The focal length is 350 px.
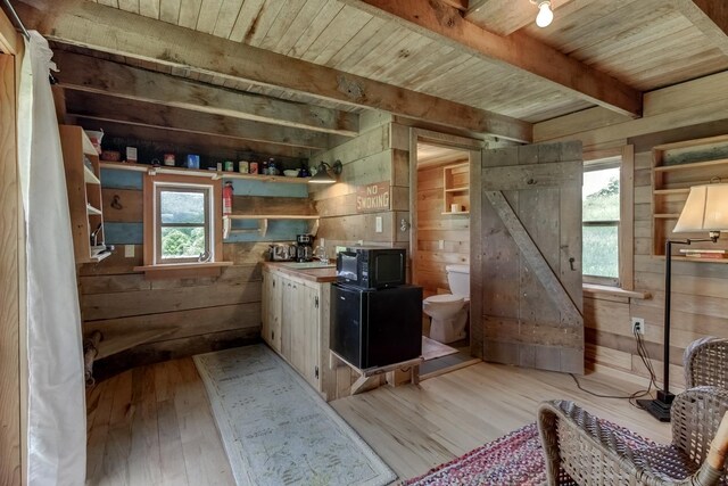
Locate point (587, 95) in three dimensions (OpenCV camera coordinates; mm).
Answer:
(1439, -952, 2223)

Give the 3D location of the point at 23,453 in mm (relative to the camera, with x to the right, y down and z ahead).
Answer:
(-1473, 910, 1493)

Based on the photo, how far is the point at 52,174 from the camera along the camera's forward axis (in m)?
1.53

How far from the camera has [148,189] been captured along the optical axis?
3.14 metres

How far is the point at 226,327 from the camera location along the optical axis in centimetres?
354

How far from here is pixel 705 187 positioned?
1.99 meters

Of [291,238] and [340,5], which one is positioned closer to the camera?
[340,5]

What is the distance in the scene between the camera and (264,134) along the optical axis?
3.24m

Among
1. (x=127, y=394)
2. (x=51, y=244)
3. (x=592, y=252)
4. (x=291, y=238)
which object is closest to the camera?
(x=51, y=244)

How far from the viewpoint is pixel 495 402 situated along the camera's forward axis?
2447 mm

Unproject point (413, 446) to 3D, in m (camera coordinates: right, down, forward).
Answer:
(0.28, 1.15, 1.95)

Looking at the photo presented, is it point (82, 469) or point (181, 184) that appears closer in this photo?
point (82, 469)

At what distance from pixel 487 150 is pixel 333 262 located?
1808 millimetres

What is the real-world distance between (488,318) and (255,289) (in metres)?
2.37

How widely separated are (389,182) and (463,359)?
1.83 meters

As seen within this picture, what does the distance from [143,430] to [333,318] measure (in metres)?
1.33

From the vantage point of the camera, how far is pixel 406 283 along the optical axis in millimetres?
2445

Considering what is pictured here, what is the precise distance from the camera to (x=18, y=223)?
1491 mm

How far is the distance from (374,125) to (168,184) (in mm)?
2026

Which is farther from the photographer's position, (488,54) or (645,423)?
(645,423)

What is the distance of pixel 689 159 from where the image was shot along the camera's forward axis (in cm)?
245

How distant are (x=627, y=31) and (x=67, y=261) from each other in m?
3.01

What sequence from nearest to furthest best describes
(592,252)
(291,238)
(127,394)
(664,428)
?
(664,428)
(127,394)
(592,252)
(291,238)
